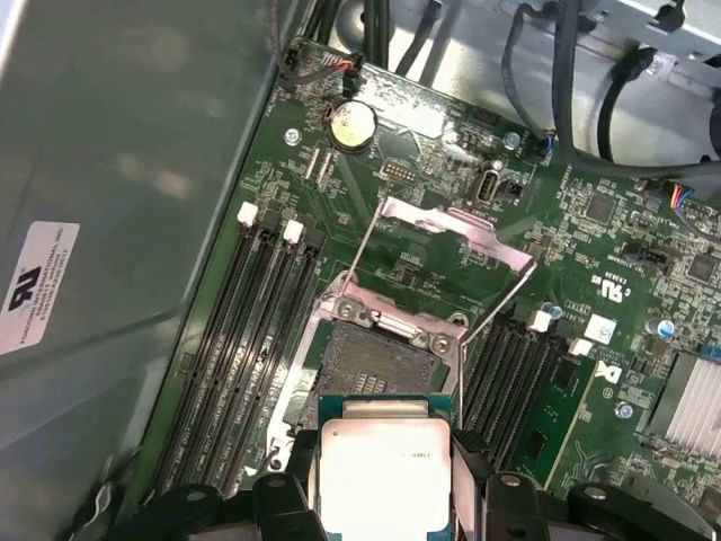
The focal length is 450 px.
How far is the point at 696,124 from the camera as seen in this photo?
0.224 m

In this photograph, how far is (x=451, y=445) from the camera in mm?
146

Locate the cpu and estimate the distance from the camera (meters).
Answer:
(383, 475), 0.144 meters

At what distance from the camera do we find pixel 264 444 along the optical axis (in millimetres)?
212

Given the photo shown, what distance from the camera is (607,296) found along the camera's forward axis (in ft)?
0.701

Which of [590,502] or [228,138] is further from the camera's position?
[228,138]

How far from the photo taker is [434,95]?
20.6 cm

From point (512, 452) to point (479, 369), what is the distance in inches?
1.76

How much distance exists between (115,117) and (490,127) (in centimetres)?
16.0

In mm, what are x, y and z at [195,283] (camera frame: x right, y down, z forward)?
(-74, 3, 203)

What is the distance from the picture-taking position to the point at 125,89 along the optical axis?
9.9 centimetres

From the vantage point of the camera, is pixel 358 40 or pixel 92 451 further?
pixel 358 40

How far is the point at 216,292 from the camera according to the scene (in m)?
0.207

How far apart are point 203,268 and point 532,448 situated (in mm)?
172

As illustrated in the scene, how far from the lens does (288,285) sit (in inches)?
8.12

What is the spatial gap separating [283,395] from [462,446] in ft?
0.325

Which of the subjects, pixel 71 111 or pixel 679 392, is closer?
pixel 71 111

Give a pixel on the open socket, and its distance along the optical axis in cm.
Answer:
[377,365], 20.9 cm

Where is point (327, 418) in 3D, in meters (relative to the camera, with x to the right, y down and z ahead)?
(-0.010, 0.047, 0.147)
